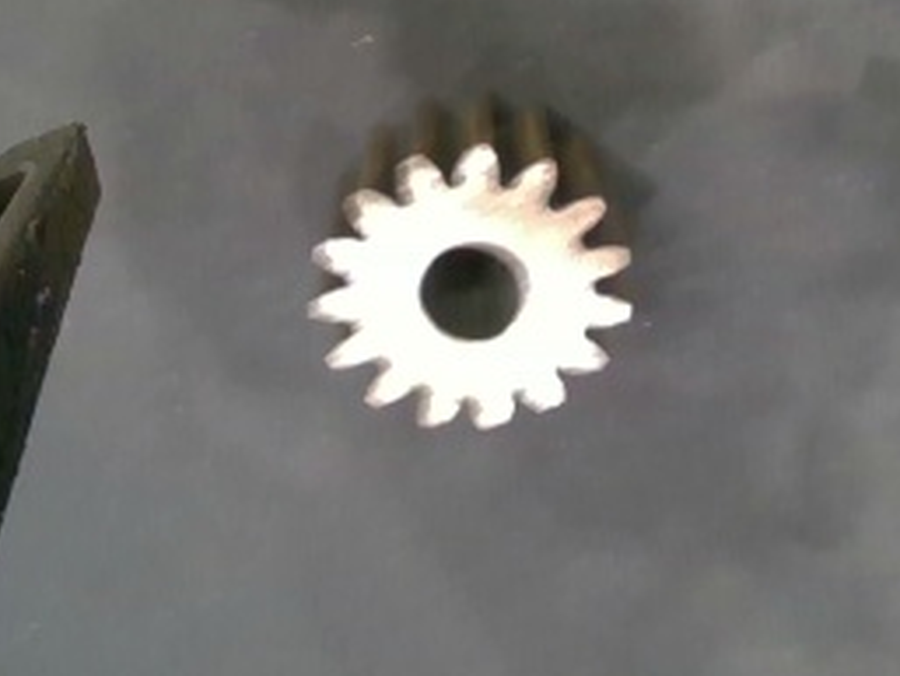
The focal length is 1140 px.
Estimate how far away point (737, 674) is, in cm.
21.4
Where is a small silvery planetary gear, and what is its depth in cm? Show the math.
Position in the image: (471, 302)
Opposite edges: (471, 110), (471, 418)
Size in pixels = 418 - 110 = 308 px
Real size ≈ 4.5 cm
Distance from the camera = focal length · real size / size in pixels = 1140 · 4.5 / 308 = 16.7 cm
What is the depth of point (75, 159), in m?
0.126
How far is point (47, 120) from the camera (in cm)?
17.0
